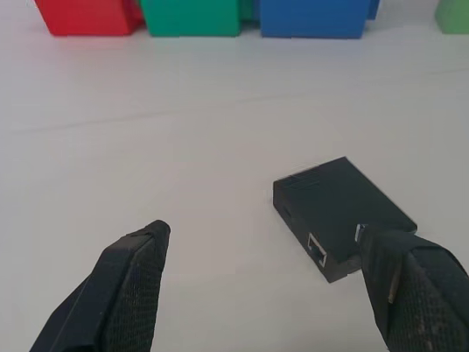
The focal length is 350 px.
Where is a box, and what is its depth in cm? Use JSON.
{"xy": [339, 216], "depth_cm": 16.5}
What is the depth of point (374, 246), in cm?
8.9
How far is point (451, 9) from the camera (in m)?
0.32
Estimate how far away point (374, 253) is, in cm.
9.0
